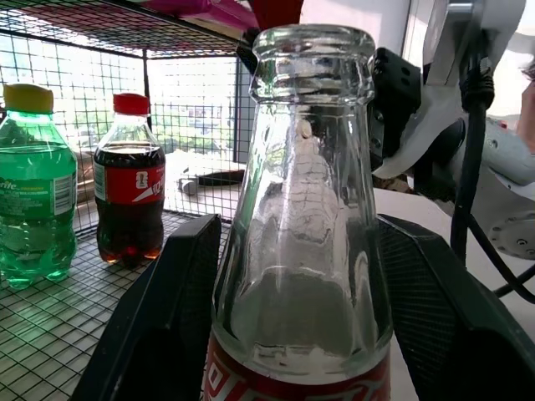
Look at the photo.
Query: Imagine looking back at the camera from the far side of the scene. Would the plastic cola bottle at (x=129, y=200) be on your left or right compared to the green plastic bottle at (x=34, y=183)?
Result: left
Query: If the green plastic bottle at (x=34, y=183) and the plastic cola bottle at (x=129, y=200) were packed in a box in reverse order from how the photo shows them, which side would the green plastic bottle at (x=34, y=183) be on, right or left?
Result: right
